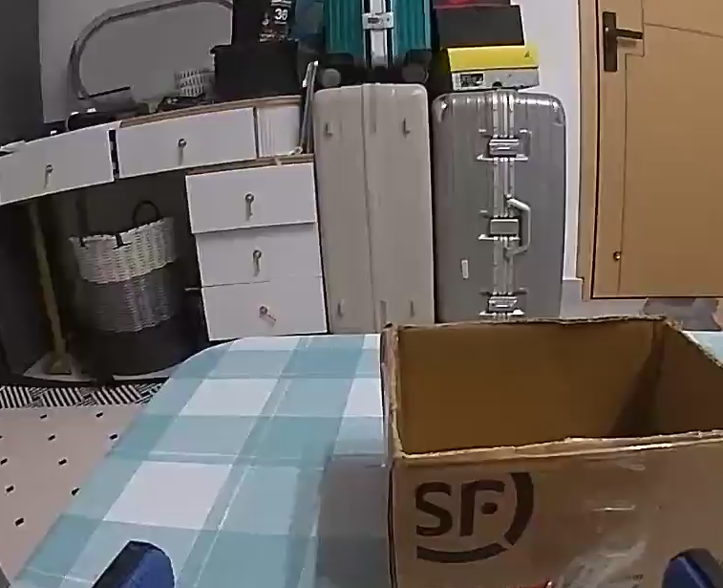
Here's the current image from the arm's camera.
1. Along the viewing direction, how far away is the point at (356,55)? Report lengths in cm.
Around 180.3 cm.
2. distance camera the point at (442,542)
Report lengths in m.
It's roughly 0.289 m from the lens.
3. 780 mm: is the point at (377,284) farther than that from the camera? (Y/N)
Y.
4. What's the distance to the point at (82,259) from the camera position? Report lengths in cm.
About 192.1 cm.
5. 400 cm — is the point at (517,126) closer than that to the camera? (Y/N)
Y.
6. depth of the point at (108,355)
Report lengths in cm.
It's 198.8 cm away.
